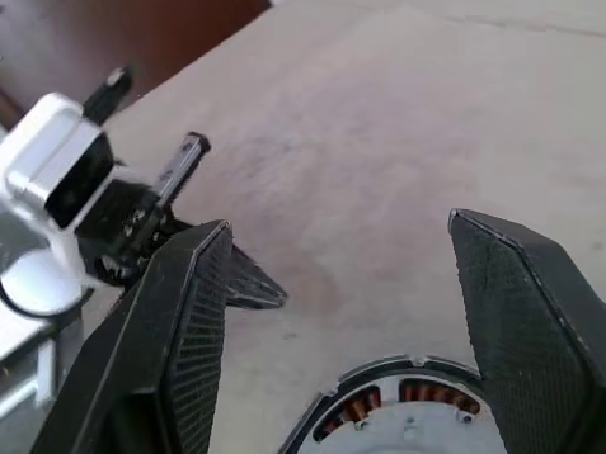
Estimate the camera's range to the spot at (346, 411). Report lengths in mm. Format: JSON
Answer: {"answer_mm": 181}
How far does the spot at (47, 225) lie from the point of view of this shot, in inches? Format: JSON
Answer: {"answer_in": 8.6}
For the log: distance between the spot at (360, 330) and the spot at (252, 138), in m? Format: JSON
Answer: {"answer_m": 0.256}
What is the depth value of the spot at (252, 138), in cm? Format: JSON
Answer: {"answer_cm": 43.5}
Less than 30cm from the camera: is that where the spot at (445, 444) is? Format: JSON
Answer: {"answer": true}
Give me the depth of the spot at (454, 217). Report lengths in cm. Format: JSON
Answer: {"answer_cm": 9.7}
